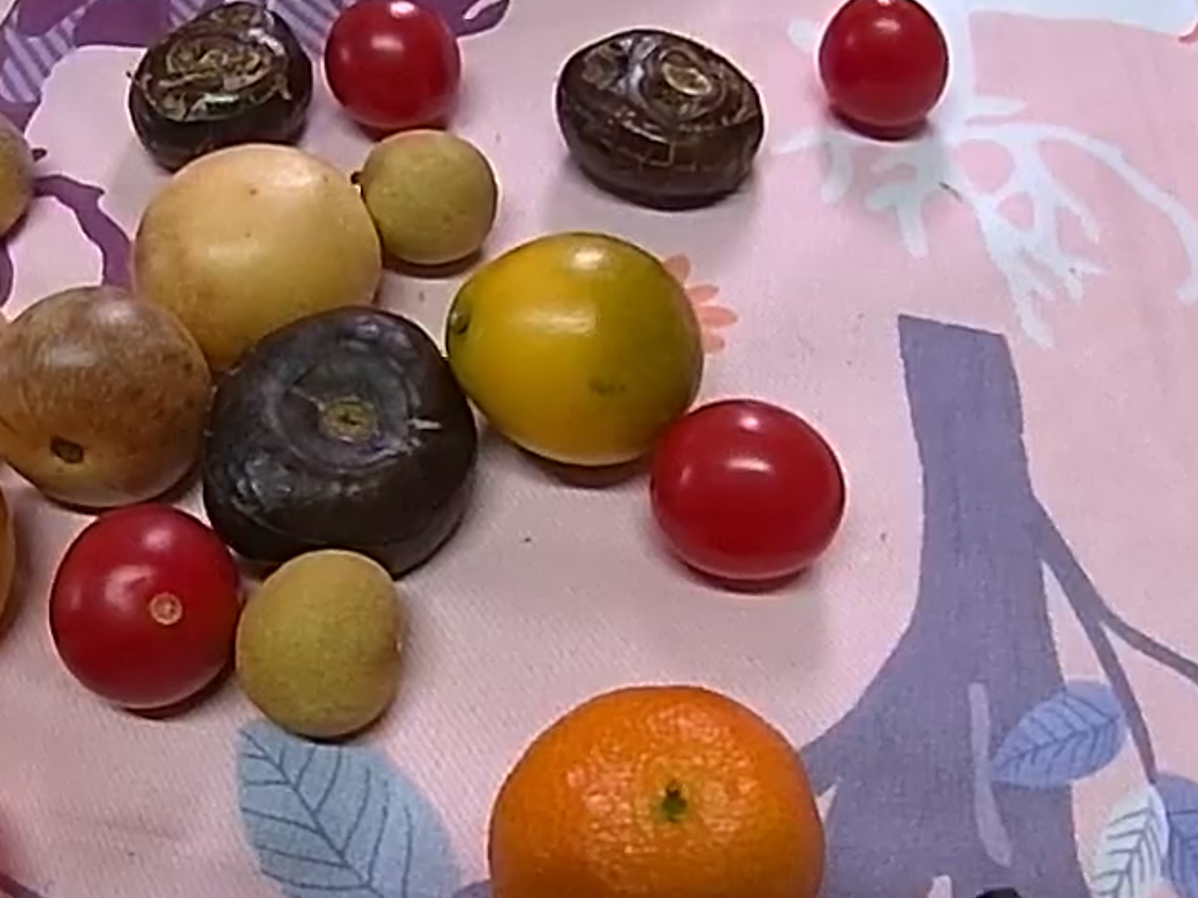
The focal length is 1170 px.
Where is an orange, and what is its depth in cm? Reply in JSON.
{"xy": [654, 845], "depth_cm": 14.0}
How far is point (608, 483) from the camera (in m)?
0.20
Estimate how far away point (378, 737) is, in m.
0.18
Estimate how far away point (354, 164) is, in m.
0.24
